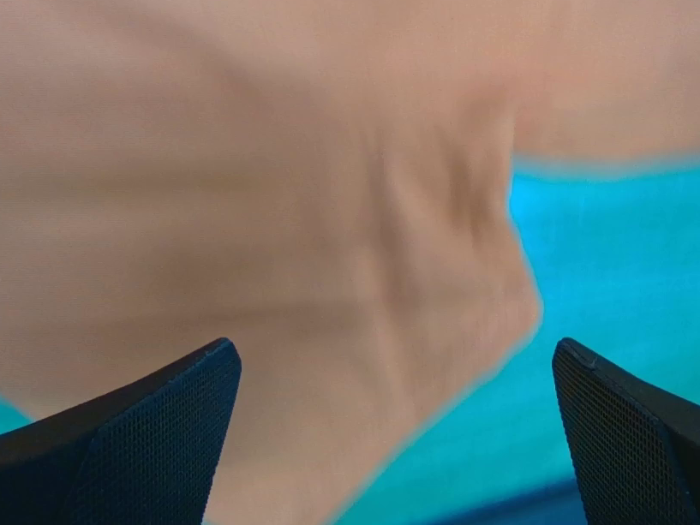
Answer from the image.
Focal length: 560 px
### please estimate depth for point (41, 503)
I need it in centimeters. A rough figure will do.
About 8 centimeters.

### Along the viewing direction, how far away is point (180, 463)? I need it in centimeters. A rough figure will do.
About 12 centimeters.

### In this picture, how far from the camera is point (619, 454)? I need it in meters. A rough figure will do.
Looks like 0.09 meters.

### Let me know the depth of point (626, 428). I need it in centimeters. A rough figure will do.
Estimated at 9 centimeters.

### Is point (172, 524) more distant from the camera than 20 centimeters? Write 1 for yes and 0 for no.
0

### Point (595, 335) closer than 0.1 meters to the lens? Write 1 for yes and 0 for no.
0

